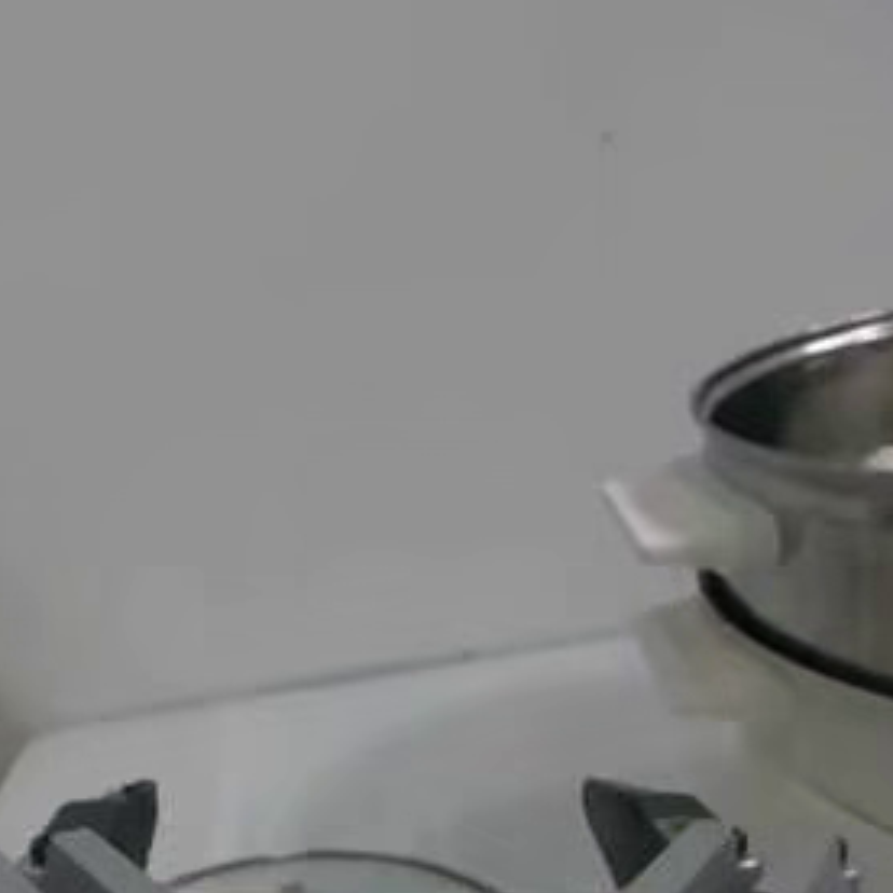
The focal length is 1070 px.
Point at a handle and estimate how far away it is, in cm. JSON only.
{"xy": [690, 522], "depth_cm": 36.6}
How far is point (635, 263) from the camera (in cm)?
65.9
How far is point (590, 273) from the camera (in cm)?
66.2
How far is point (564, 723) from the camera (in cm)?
64.2
